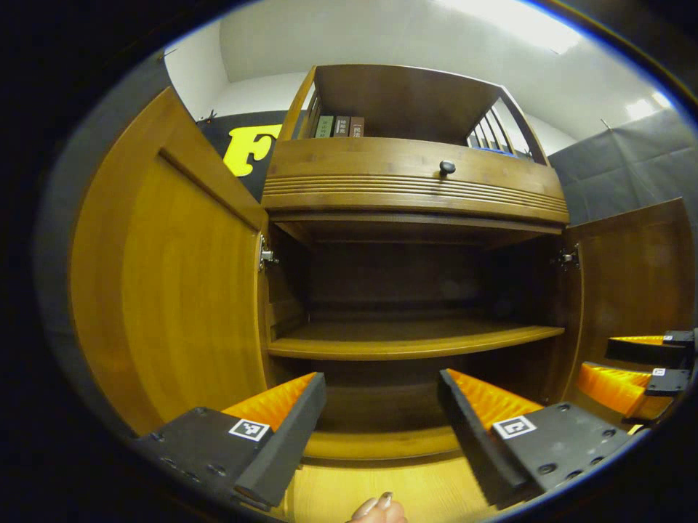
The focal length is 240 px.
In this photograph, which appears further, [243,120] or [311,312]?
[243,120]

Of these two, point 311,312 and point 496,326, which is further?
point 311,312

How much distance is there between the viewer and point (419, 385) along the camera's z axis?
63.8 cm

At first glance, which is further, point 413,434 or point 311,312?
point 311,312

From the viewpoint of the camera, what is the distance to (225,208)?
205mm

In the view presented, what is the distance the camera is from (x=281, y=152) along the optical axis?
34.8 centimetres

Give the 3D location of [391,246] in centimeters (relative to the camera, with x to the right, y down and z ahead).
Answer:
(12.1, -4.9, 65.5)

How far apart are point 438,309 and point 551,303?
33.0cm

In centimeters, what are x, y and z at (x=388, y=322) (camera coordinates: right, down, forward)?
(10.1, 18.0, 58.1)

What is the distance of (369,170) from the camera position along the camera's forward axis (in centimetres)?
33.1

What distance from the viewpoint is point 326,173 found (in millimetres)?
333

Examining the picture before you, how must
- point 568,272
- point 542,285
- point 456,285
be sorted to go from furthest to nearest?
point 456,285 > point 542,285 > point 568,272

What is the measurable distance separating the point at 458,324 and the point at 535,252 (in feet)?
0.880

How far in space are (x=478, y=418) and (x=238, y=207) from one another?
278mm

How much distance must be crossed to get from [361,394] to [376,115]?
108.7 centimetres

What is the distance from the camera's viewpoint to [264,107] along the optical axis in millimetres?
906

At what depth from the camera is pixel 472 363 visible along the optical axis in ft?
2.043

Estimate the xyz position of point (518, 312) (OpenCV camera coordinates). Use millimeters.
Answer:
(413, 145, 451)

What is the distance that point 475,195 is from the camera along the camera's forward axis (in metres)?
0.313

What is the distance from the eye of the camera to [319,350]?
32.0 centimetres

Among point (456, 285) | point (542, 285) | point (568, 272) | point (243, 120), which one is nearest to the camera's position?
point (568, 272)

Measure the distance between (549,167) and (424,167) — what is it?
303mm

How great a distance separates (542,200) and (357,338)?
1.492 ft
